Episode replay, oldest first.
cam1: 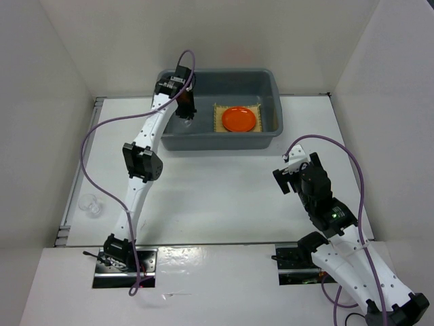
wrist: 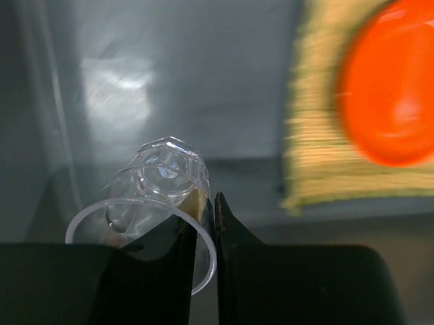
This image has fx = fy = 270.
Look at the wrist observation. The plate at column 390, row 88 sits 0.243 m from the camera.
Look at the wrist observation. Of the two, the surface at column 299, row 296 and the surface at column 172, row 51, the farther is the surface at column 172, row 51.
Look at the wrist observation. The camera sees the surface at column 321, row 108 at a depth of 0.248 m.
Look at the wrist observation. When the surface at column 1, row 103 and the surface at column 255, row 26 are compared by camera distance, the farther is the surface at column 255, row 26.
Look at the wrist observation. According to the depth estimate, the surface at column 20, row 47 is 0.184 m from the camera.
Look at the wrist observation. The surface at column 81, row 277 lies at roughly 0.031 m from the camera.
